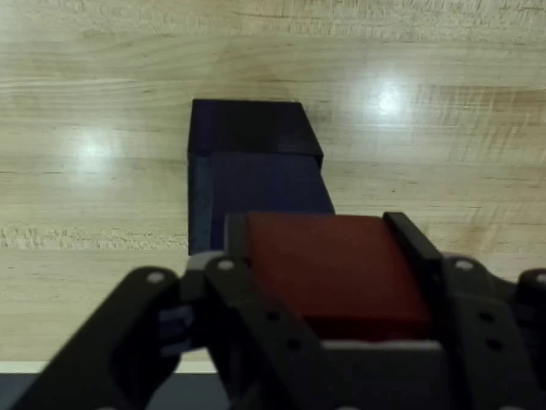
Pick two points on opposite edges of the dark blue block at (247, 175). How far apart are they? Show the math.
Physical span: about 6.3 cm
Edges: (188, 176), (321, 175)
Apparent span = sqrt((321 - 188)^2 + (176 - 175)^2) = 133 px
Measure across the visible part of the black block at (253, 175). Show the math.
Physical span: about 6.3 cm
Edges: (188, 176), (321, 175)
Apparent span = sqrt((321 - 188)^2 + (176 - 175)^2) = 133 px
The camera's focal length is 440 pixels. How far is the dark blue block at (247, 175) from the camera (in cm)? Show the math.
Distance = focal length * physical span / apparent span = 440 * 6.3 / 133 = 20.8 cm
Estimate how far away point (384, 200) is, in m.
0.313
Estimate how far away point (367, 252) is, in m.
0.142
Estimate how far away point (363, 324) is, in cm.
12.0
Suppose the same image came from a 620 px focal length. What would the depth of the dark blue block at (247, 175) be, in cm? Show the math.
Distance = focal length * physical span / apparent span = 620 * 6.3 / 133 = 29.4 cm
